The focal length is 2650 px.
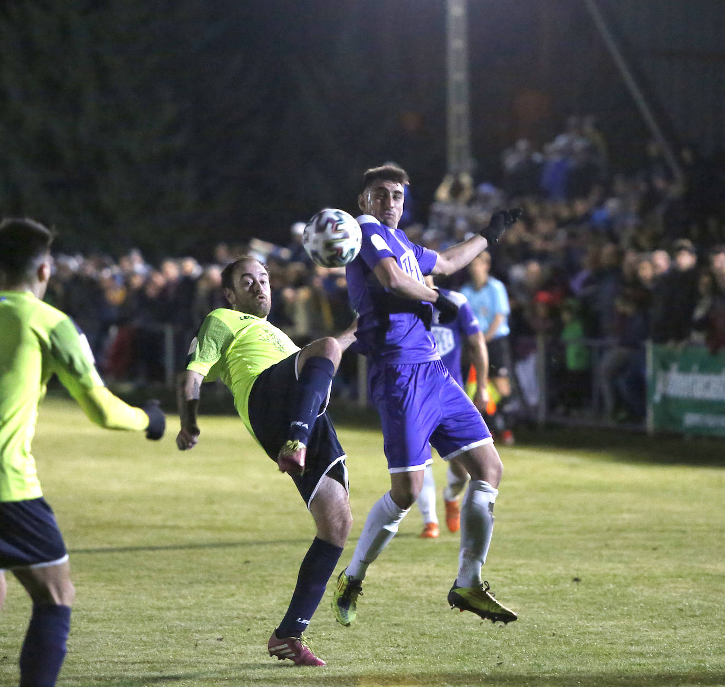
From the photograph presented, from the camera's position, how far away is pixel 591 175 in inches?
1679

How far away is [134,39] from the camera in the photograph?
7675 cm

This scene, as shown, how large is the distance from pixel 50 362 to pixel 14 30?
68.7 meters

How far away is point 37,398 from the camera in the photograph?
940cm

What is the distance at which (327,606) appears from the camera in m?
15.1

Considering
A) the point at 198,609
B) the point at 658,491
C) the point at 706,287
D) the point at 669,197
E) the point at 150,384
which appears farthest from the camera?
the point at 150,384

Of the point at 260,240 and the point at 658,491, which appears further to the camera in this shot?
the point at 260,240

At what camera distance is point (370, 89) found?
248 ft

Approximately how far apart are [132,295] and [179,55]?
28329mm

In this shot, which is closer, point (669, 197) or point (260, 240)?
point (669, 197)

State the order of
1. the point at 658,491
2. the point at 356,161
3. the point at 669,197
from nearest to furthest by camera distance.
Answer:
1. the point at 658,491
2. the point at 669,197
3. the point at 356,161

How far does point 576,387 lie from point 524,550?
51.8ft

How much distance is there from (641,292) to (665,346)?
144 cm

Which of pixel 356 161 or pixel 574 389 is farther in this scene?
pixel 356 161

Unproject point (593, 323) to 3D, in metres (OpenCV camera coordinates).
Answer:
(2.95, -0.26, 33.81)

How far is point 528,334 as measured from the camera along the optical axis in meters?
35.3

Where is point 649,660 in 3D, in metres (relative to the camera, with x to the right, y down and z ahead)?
(1.31, 1.45, 12.09)

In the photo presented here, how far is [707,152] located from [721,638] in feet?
107

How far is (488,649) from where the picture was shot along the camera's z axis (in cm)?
1266

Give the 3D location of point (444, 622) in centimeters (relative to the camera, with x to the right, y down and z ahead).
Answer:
(43, 147, 1391)

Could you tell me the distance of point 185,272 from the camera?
4841 cm

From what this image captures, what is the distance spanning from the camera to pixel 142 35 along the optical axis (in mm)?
76812

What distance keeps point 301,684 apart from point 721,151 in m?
30.7
